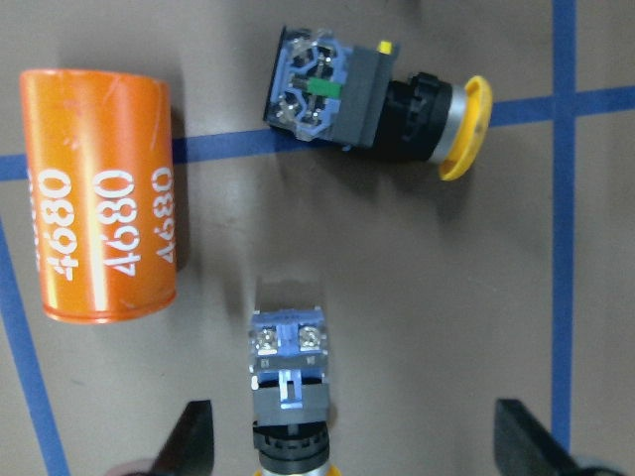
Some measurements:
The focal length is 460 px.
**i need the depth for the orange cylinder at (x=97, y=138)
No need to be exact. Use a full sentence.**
The depth of the orange cylinder is 14 cm.

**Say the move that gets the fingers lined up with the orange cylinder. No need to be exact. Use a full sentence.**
The alignment correction needed for the orange cylinder in the tool frame is 8 cm left and 9 cm up.

